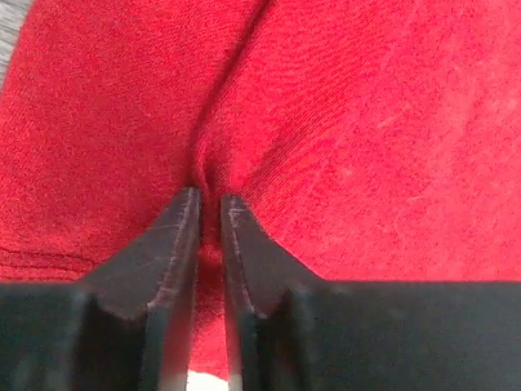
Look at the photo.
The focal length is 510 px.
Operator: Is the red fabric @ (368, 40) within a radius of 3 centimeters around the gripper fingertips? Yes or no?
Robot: no
